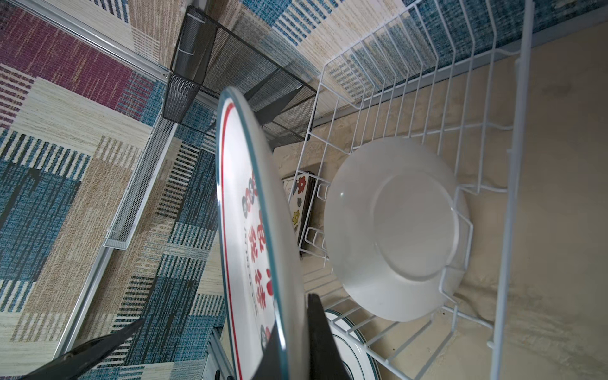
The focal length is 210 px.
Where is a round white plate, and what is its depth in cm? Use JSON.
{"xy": [387, 263], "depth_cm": 21.6}
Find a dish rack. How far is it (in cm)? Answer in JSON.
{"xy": [410, 66], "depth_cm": 41.3}
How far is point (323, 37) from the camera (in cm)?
42.3
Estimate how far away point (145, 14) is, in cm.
48.3
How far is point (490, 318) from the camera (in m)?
0.239
